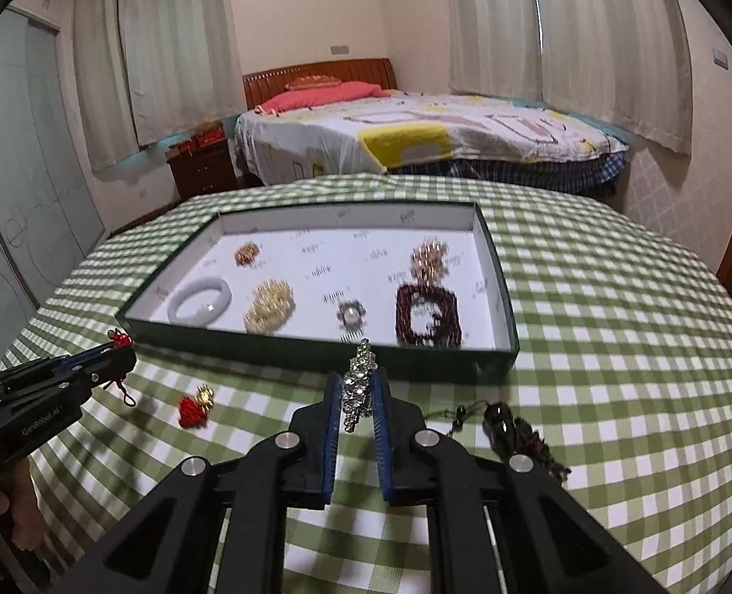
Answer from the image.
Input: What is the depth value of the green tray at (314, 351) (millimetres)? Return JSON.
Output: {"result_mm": 181}
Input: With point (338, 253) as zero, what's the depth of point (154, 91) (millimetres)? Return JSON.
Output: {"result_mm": 1147}
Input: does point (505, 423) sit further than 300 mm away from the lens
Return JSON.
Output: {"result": false}
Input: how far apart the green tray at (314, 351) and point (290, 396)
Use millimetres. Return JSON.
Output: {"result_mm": 36}
